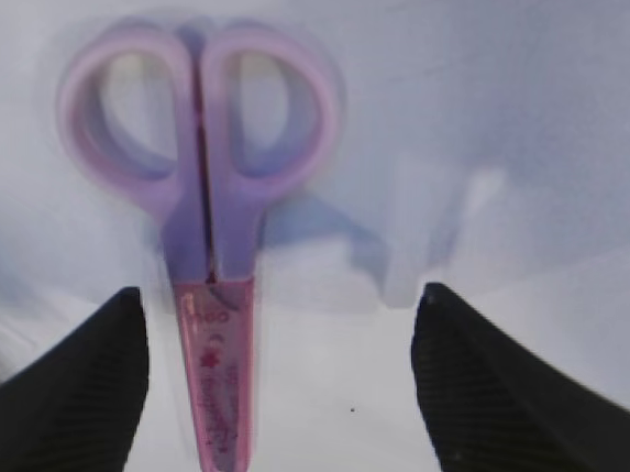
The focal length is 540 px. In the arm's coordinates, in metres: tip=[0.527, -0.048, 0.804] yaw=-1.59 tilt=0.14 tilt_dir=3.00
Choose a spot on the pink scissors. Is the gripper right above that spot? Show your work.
Pink scissors: at (206, 230)
Spot straight below the gripper: (277, 277)
Gap right in the image ≈ -0.015 m
Gap up in the image ≈ 0.017 m
Image right, in the arm's axes = (cos(yaw), sin(yaw)) = (cos(-1.59), sin(-1.59)) = (-0.019, -1.000)
Image up, in the arm's axes = (-sin(yaw), cos(yaw)) = (1.000, -0.019)
Move = gap right · image right + gap up · image up = -0.015 · (-0.019, -1.000) + 0.017 · (1.000, -0.019) = (0.017, 0.015) m
New position = tip + move = (0.527, -0.048) + (0.017, 0.015) = (0.544, -0.033) m
Distance to move = √(0.017² + 0.015²) = 0.023 m
Lined up (within 0.02 m)? 0.023 ≥ 0.02, so no
